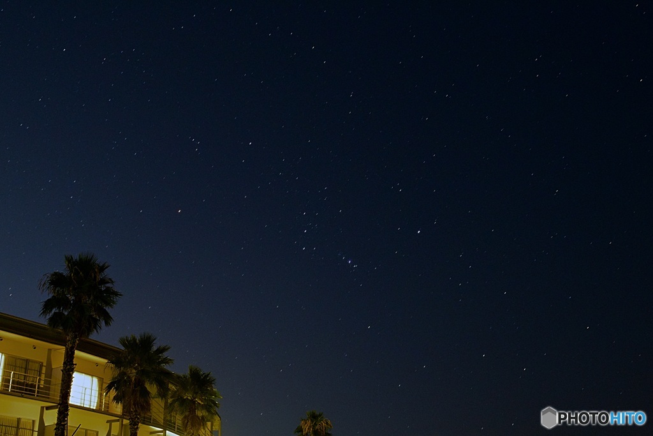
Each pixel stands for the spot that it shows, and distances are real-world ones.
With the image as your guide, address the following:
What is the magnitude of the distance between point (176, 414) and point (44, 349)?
30.7 ft

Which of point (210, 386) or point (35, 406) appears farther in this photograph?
point (210, 386)

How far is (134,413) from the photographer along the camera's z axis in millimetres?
31750

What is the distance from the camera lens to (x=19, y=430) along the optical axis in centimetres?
3067

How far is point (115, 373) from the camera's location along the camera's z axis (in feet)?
117

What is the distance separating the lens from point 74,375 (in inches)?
1366

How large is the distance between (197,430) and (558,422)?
2308 cm

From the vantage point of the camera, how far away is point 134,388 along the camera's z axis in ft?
105

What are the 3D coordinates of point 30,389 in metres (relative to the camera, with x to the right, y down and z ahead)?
(-13.96, 8.07, 31.52)

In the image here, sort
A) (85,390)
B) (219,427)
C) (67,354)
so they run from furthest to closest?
(219,427)
(85,390)
(67,354)

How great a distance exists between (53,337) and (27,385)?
250cm

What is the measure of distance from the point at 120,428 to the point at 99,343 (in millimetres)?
4575

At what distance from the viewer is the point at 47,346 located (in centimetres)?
3309

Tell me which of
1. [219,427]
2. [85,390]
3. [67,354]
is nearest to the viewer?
[67,354]

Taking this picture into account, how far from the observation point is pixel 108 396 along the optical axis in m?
36.8

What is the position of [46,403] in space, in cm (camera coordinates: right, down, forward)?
(-1329, 882, 3170)

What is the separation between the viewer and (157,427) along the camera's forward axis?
39.1 m

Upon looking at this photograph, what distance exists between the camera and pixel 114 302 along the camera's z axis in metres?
30.0

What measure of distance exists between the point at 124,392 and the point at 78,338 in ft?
15.0

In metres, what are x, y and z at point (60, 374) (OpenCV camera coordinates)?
(-13.25, 7.79, 33.28)

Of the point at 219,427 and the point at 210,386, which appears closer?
the point at 210,386

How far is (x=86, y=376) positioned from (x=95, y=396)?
4.25ft

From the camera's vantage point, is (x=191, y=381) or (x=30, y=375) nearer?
(x=30, y=375)
